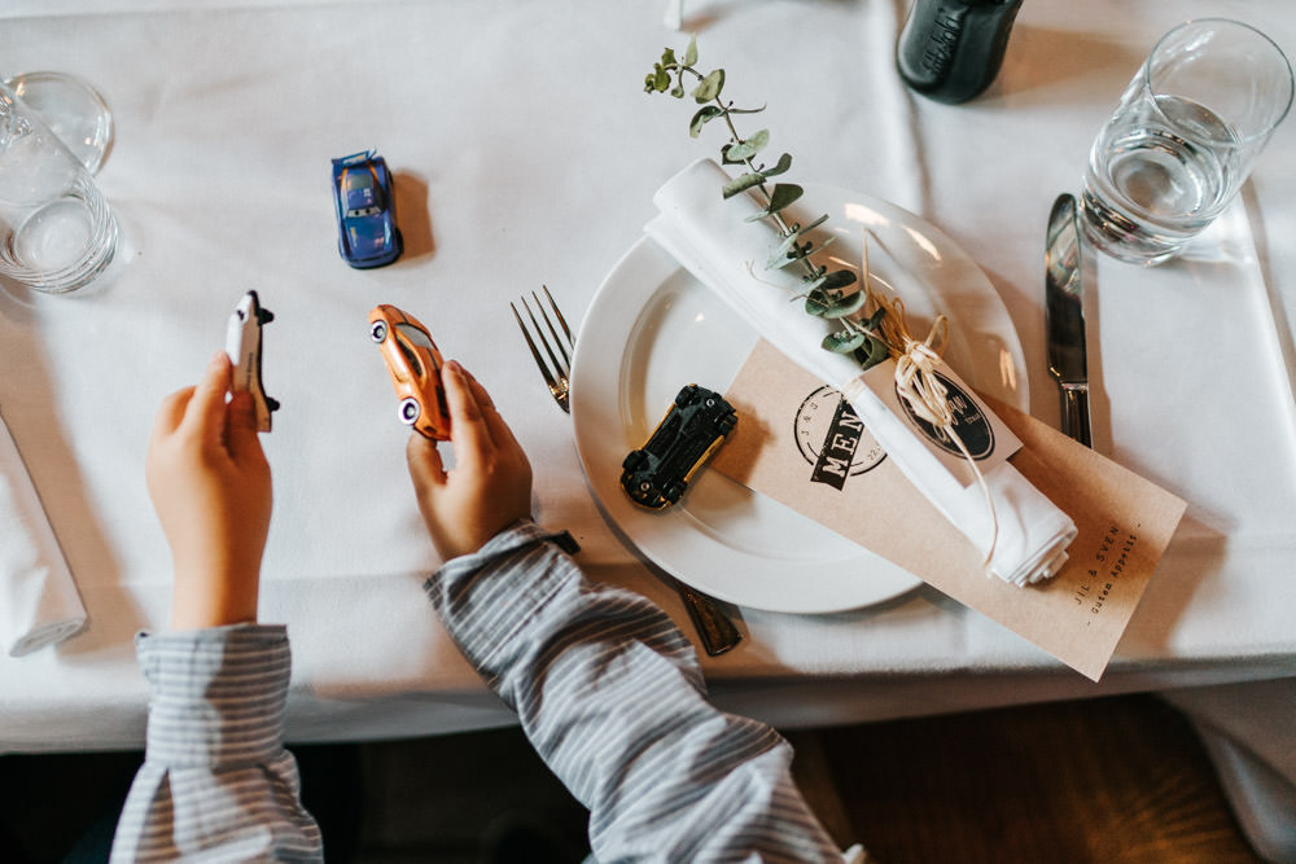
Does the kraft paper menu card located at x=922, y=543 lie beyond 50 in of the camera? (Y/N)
N.

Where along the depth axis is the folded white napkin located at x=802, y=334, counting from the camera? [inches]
The camera is 19.0 in from the folded white napkin located at x=802, y=334.

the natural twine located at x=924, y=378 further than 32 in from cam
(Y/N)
N.

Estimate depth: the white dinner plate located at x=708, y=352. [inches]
Depth: 20.3 in.

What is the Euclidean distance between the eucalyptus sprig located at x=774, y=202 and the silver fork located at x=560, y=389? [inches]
Best guess: 5.5 in.

